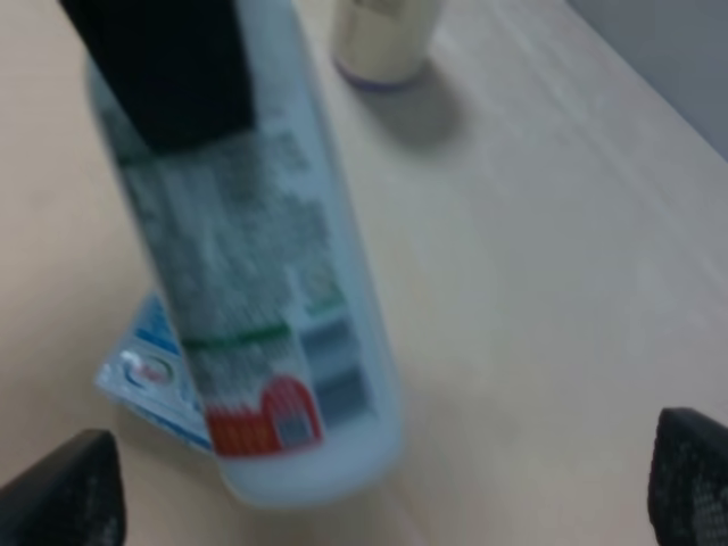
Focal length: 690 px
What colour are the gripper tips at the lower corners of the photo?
Black
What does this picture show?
A blurry close-up of a pale bottle-like container with a printed label above a light beige surface, with a small blue and white packet behind it, part of another container at the top, and dark gripper tips at the lower corners.
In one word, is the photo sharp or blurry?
Blurry
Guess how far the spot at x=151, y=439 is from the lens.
approximately 35.7 cm
